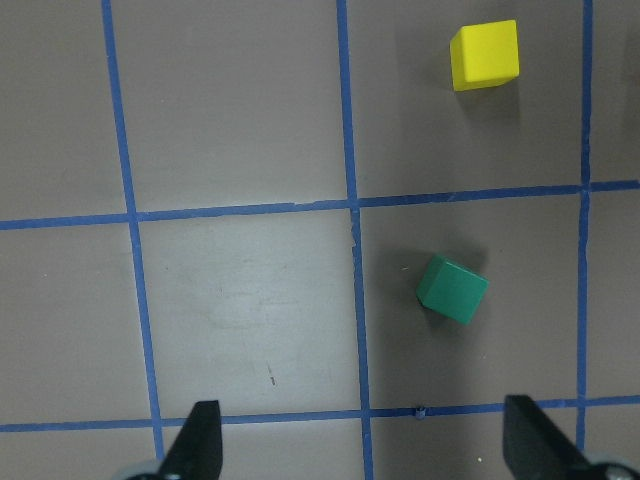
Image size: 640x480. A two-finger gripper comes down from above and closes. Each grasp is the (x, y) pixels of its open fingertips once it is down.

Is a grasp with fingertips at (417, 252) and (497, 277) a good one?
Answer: Yes

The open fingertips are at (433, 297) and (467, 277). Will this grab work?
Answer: No

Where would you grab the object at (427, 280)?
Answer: [[422, 308], [475, 258]]

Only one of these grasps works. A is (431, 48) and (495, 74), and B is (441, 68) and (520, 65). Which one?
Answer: B

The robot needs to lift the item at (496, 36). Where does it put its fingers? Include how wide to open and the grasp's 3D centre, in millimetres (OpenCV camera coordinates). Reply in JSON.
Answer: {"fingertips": [[468, 99], [498, 18]], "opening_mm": 78, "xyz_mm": [151, -174, 454]}

